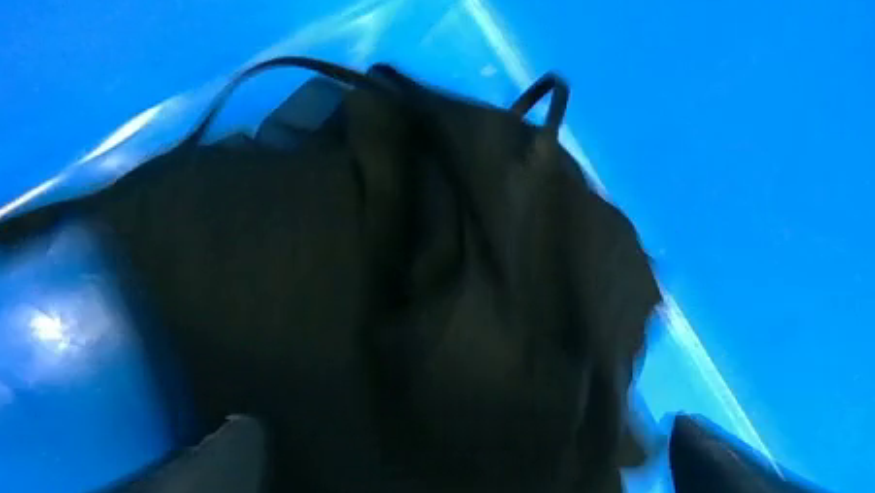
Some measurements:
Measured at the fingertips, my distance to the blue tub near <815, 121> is 12 cm.
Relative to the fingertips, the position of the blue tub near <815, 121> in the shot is higher.
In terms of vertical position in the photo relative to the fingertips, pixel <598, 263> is further up.
